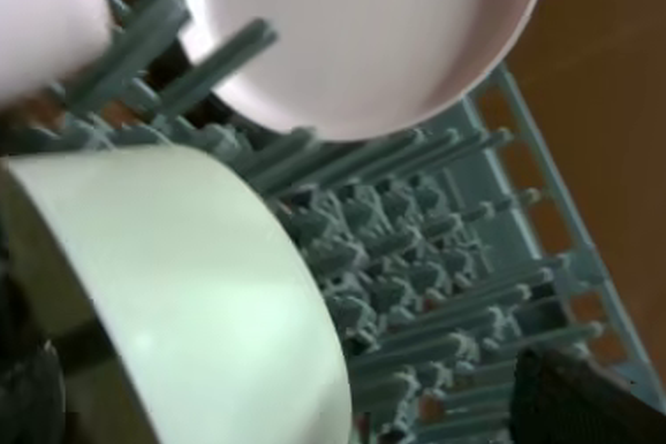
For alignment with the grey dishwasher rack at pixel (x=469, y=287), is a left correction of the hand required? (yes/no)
No.
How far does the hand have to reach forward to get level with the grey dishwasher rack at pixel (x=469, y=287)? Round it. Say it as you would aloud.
Thirty centimetres.
